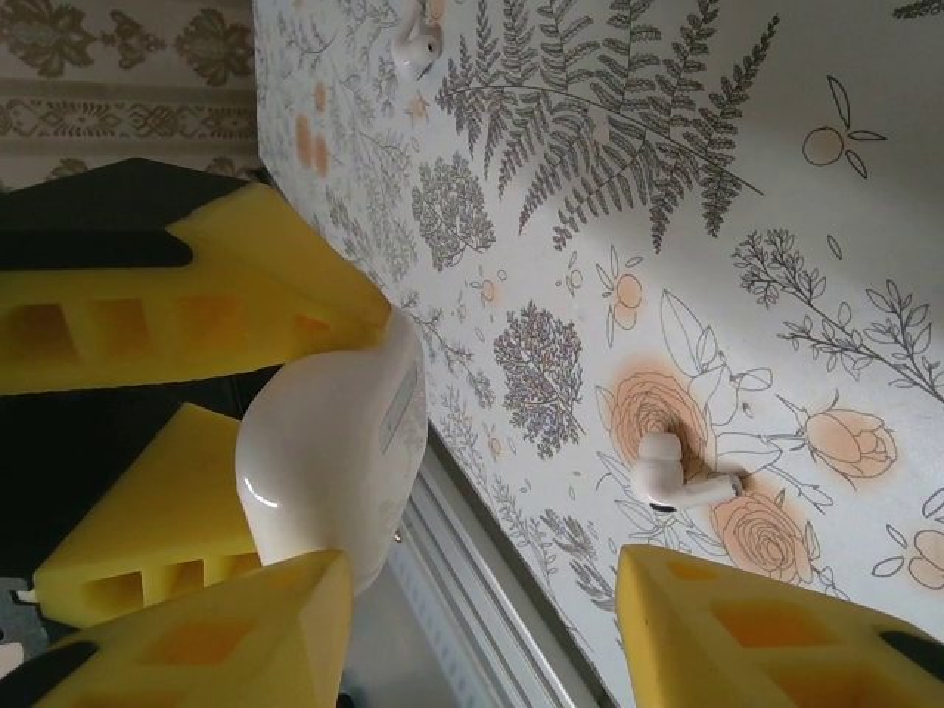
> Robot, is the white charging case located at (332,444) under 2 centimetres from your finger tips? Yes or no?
No.
